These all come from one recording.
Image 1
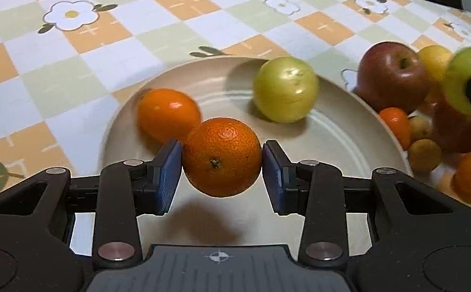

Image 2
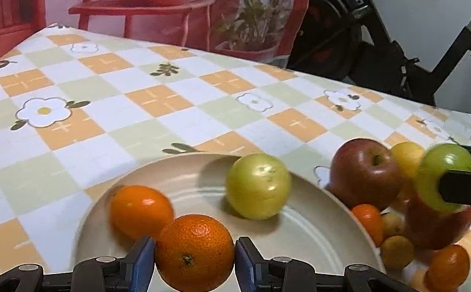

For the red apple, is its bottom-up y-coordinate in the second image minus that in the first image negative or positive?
Negative

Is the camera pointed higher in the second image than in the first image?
Yes

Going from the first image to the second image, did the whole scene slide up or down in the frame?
Down

